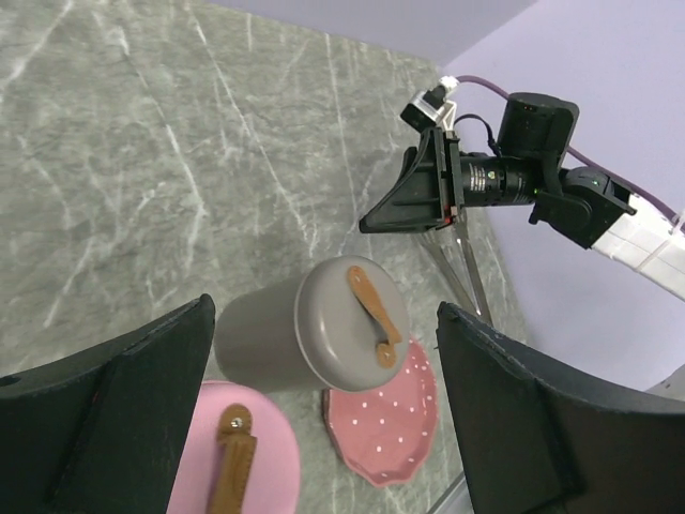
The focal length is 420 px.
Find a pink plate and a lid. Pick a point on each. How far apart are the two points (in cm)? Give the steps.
Pink plate: pixel (381, 428), depth ≈ 51.4 cm
Lid: pixel (338, 334), depth ≈ 30.5 cm
Offset across the image ≈ 16.2 cm
Depth offset = 51.4 - 30.5 = 20.9 cm
Distance = √(offset across the image² + depth offset²) = √(16.2² + 20.9²) = 26.4 cm
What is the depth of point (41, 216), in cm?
33.8
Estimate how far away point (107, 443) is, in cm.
8.3
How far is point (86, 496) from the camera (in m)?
0.08
